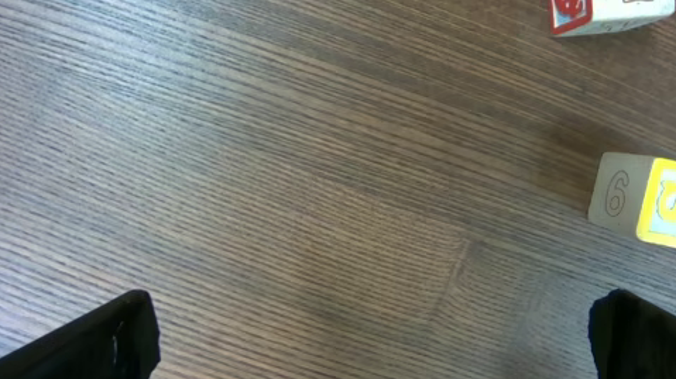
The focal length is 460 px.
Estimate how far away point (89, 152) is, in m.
0.17
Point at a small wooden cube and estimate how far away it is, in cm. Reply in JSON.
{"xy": [658, 195], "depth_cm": 15.7}
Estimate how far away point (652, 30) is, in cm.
18.7
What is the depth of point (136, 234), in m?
0.17
